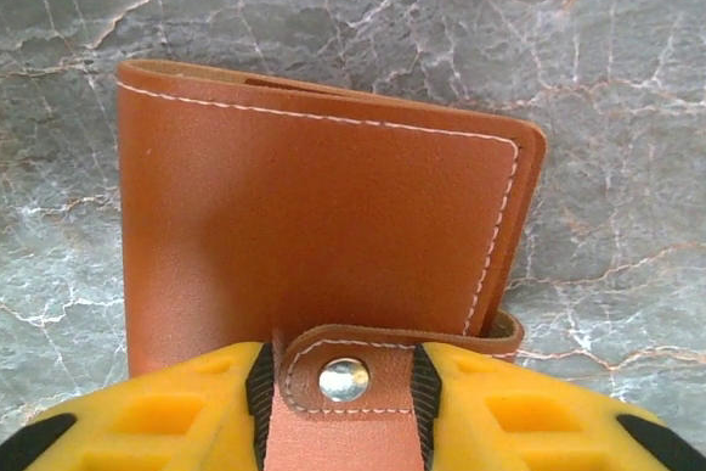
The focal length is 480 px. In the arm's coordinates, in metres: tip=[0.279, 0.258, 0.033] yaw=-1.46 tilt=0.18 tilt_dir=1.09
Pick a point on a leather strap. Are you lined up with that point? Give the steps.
Leather strap: pixel (345, 413)
Where the gripper would land: (343, 362)
Error right in the picture ≈ 0.002 m
Error up in the picture ≈ -0.007 m
Picture right, in the arm's axes = (cos(yaw), sin(yaw)) = (cos(-1.46), sin(-1.46)) = (0.111, -0.994)
Picture up, in the arm's axes = (-sin(yaw), cos(yaw)) = (0.994, 0.111)
Move = error right × picture right + error up × picture up = 0.002 × (0.111, -0.994) + (-0.007) × (0.994, 0.111) = (-0.007, -0.003) m
Goal = tip + move = (0.279, 0.258) + (-0.007, -0.003) = (0.272, 0.255) m
Length of the move = √((-0.007)² + (-0.003)²) = 0.008 m
Lined up (within 0.02 m)? 0.008 < 0.02, so yes
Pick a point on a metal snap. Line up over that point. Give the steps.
Metal snap: pixel (345, 381)
Where the gripper would land: (343, 362)
Error right in the picture ≈ 0.002 m
Error up in the picture ≈ 0.001 m
Picture right, in the arm's axes = (cos(yaw), sin(yaw)) = (cos(-1.46), sin(-1.46)) = (0.111, -0.994)
Picture up, in the arm's axes = (-sin(yaw), cos(yaw)) = (0.994, 0.111)
Move = error right × picture right + error up × picture up = 0.002 × (0.111, -0.994) + 0.001 × (0.994, 0.111) = (0.001, -0.002) m
Goal = tip + move = (0.279, 0.258) + (0.001, -0.002) = (0.280, 0.256) m
Length of the move = √(0.001² + (-0.002)²) = 0.002 m
Lined up already (within 0.02 m)? 0.002 < 0.02, so yes
